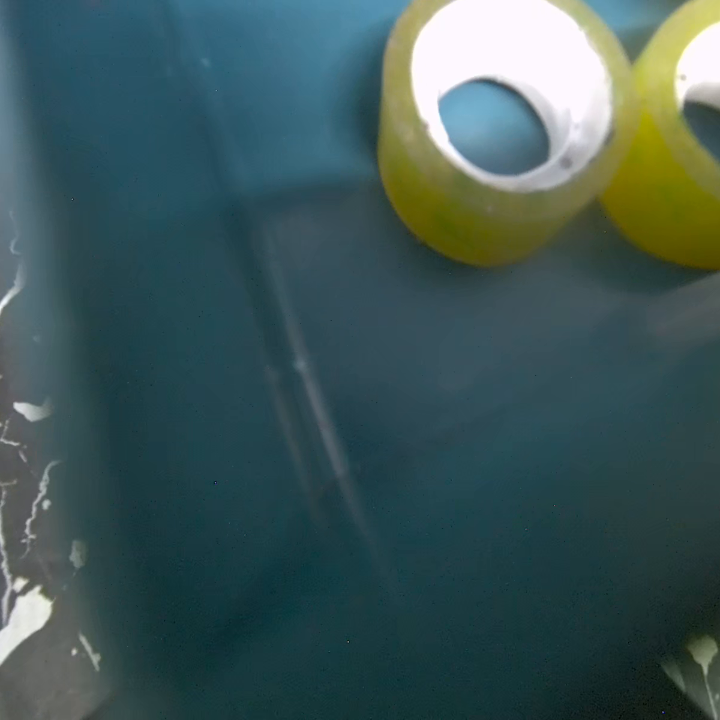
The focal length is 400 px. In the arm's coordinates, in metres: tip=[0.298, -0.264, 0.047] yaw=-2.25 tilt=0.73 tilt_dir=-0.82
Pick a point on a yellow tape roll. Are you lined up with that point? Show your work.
Yellow tape roll: pixel (542, 46)
Spot straight below the gripper: (390, 546)
Gap right in the picture: about 0.052 m
Gap up in the picture: about 0.160 m
Picture right, in the arm's axes = (cos(yaw), sin(yaw)) = (cos(-2.25), sin(-2.25)) = (-0.628, -0.778)
Picture up, in the arm's axes = (-sin(yaw), cos(yaw)) = (0.778, -0.628)
Move = gap right * picture right + gap up * picture up = 0.052 * (-0.628, -0.778) + 0.160 * (0.778, -0.628) = (0.092, -0.141) m
New position = tip + move = (0.298, -0.264) + (0.092, -0.141) = (0.390, -0.405) m
Distance to move = sqrt(0.092^2 + (-0.141)^2) = 0.168 m
Lined up (within 0.02 m)? 0.168 >= 0.02, so no
